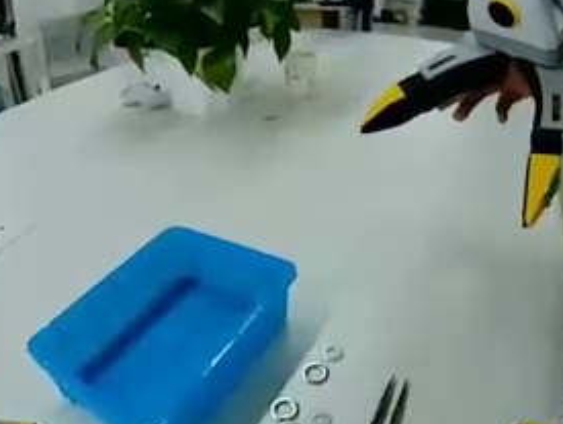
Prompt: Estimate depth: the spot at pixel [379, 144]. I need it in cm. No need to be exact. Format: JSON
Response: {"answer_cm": 65}

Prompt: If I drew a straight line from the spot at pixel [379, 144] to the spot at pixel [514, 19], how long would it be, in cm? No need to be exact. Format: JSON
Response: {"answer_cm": 40}

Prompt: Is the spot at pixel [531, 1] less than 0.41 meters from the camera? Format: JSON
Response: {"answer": true}

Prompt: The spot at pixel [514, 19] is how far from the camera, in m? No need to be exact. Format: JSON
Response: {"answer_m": 0.25}

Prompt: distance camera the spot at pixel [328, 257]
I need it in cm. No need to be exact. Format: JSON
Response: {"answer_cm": 41}

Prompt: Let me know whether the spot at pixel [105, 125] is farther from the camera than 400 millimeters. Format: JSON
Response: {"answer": true}

